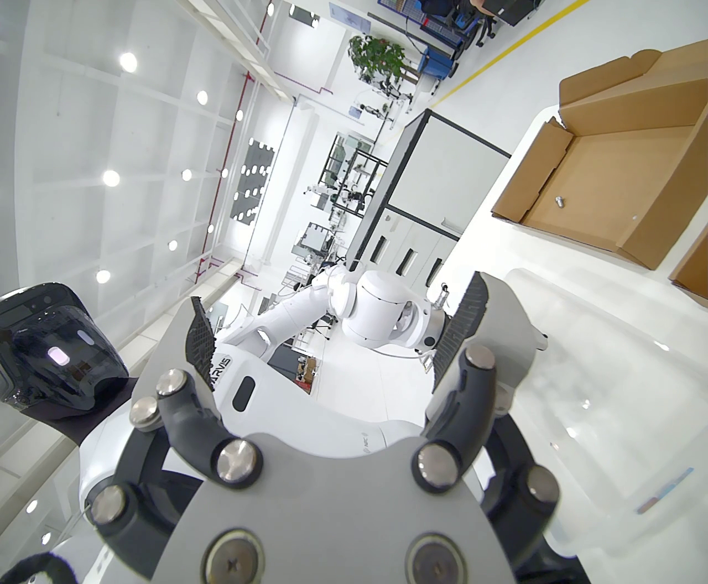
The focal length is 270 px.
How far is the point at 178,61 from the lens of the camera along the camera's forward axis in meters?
3.37

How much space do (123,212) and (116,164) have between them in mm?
676

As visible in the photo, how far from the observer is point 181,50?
3319 millimetres

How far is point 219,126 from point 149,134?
168.6 cm

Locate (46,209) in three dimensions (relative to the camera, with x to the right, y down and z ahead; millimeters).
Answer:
(-3106, -826, 2612)

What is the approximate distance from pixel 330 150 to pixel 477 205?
16.850 ft

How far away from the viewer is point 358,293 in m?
0.37

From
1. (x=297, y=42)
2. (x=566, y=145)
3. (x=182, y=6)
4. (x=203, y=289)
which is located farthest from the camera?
(x=203, y=289)

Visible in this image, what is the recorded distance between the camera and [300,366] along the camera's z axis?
17.512 feet

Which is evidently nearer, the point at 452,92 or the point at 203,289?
the point at 452,92

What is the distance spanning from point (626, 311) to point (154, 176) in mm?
4954

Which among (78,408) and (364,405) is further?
(364,405)

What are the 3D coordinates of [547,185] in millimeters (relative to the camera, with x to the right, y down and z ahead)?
(434, -214, 532)

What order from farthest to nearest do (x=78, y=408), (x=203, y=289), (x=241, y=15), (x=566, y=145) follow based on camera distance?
(x=203, y=289), (x=241, y=15), (x=566, y=145), (x=78, y=408)

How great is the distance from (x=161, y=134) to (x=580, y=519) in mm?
5025

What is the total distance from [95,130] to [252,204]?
317.5 centimetres

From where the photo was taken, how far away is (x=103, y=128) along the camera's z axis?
2841 millimetres

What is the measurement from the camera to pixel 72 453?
131.04 inches

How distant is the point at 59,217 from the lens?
9.129ft

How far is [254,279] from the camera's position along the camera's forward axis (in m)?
6.33

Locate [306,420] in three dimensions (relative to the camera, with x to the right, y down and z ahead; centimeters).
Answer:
(-6.1, 22.3, 44.1)

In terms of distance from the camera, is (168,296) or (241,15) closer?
(241,15)

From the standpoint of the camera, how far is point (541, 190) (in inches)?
21.45
